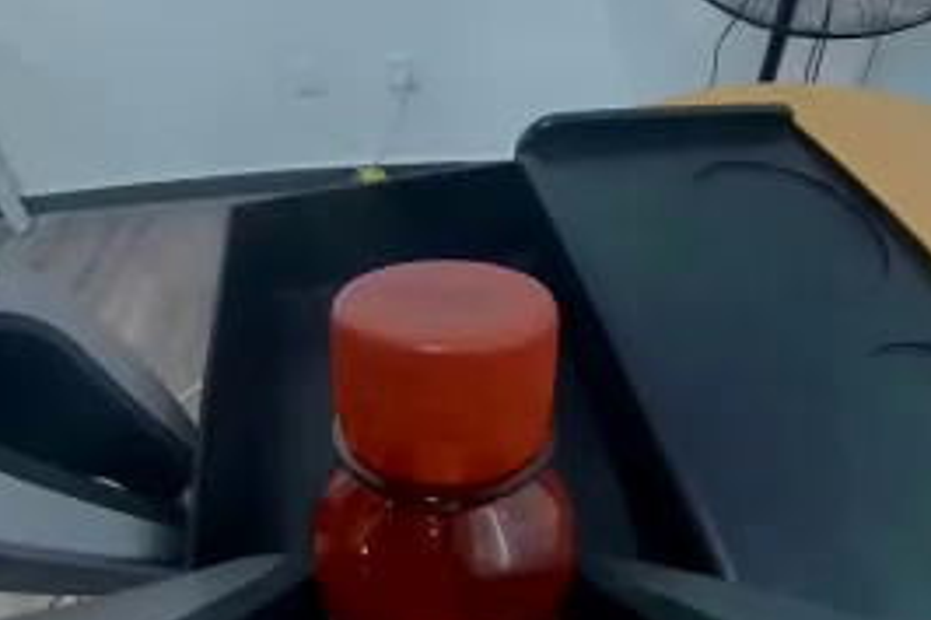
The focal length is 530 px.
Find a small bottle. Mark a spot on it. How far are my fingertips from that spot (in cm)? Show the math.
Where the fingertips would meet: at (413, 550), depth ≈ 10.7 cm
Small bottle: at (446, 516), depth ≈ 7.0 cm
Ahead = object depth − fingertip depth = 7.0 − 10.7 = -3.7 cm
Right of the fingertips ≈ 0.7 cm
Down from the fingertips ≈ -2.3 cm
Distance = √(ahead² + right² + down²) = √((-3.7)² + 0.7² + (-2.3)²) = 4.4 cm
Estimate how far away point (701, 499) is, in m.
0.11
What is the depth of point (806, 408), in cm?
12.7
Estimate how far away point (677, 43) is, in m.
1.21
